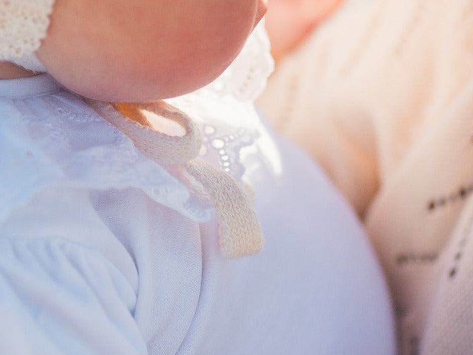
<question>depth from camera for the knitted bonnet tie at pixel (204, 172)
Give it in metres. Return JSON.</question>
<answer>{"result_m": 0.432}</answer>
